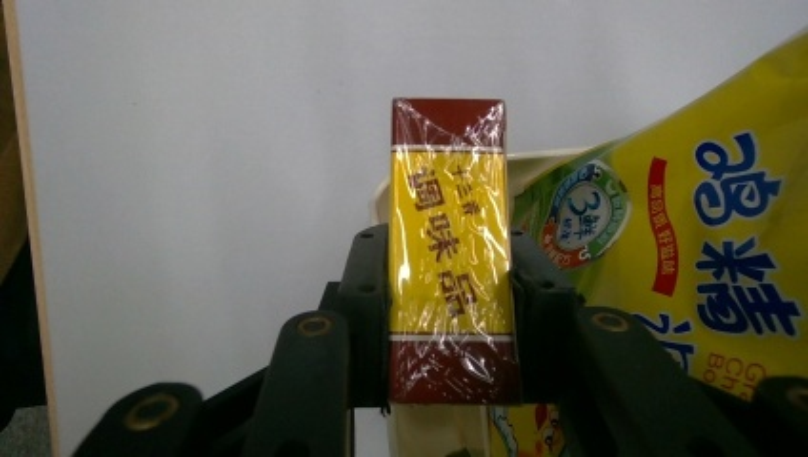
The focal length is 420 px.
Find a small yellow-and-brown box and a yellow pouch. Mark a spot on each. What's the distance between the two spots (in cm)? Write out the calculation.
Small yellow-and-brown box: pixel (448, 248), depth ≈ 8.7 cm
Yellow pouch: pixel (704, 258), depth ≈ 8.5 cm
Difference in the image plane ≈ 5.3 cm
Depth difference = 8.7 - 8.5 = 0.2 cm
Straight-line distance = √(difference in the image plane² + depth difference²) = √(5.3² + 0.2²) = 5.3 cm
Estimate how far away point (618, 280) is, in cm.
10.9
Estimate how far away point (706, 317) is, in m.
0.085
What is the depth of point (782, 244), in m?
0.070
